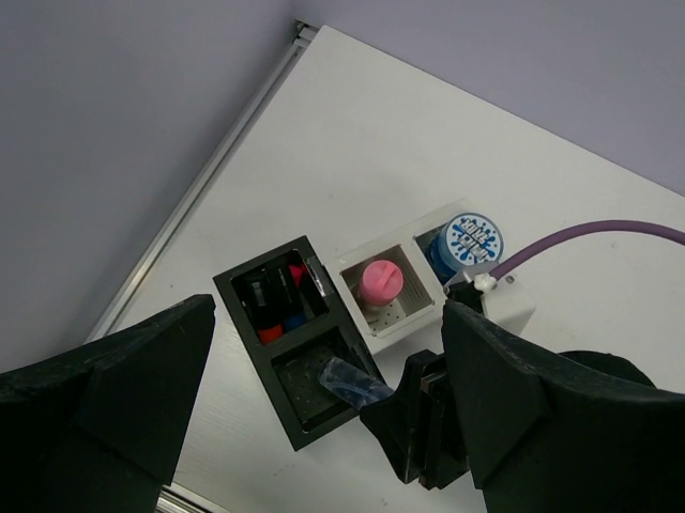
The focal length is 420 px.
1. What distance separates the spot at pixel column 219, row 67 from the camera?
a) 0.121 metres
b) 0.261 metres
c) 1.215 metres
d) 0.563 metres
d)
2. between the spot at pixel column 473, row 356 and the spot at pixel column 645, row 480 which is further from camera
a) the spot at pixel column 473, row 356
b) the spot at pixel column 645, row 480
a)
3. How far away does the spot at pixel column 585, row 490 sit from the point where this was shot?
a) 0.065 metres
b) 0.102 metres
a)
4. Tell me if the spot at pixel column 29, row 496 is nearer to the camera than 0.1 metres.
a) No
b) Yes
b)
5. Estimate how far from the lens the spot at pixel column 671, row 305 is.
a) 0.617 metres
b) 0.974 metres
a)
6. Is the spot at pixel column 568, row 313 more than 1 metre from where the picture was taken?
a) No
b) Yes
a)
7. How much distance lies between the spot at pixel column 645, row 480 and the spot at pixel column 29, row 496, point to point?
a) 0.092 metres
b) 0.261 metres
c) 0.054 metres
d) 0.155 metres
a)
